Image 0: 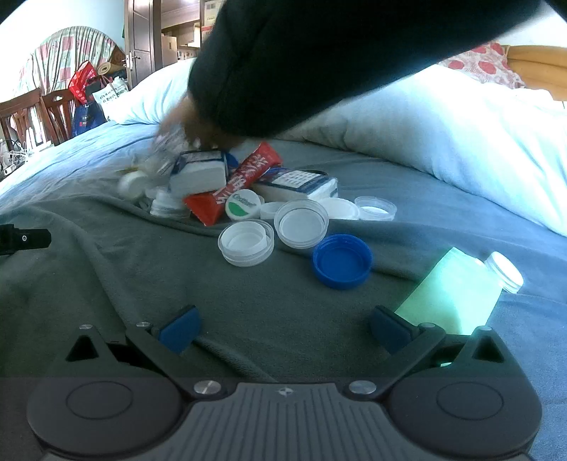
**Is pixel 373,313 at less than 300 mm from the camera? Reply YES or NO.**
YES

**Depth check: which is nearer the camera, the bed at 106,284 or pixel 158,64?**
The bed at 106,284 is the nearer one.

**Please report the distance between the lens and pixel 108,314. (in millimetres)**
Roughly 139 mm.

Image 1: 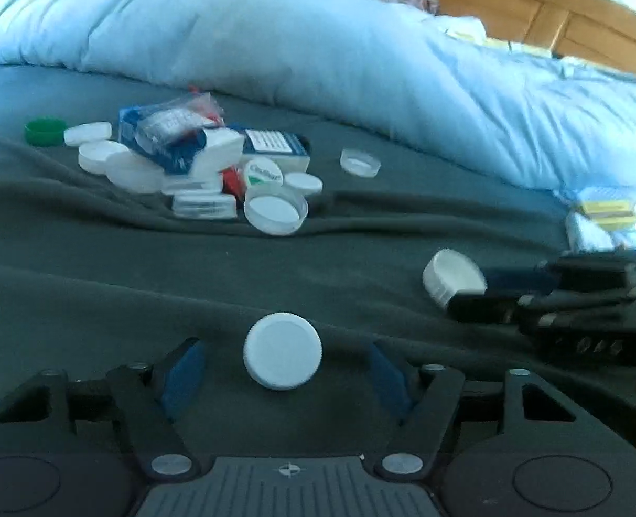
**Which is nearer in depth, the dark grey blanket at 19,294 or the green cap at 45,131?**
The dark grey blanket is closest.

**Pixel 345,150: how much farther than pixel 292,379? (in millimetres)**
About 255 mm.

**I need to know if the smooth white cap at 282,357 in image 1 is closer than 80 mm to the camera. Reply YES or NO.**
NO

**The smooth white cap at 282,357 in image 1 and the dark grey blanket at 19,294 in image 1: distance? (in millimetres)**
Approximately 117 mm.

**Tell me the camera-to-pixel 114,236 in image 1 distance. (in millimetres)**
Somewhere near 189 mm.

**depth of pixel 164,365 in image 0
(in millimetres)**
Maybe 65 mm.

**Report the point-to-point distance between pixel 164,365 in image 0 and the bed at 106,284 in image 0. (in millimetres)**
The distance is about 125 mm.

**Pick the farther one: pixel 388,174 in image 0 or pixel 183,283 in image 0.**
Pixel 388,174 in image 0 is more distant.

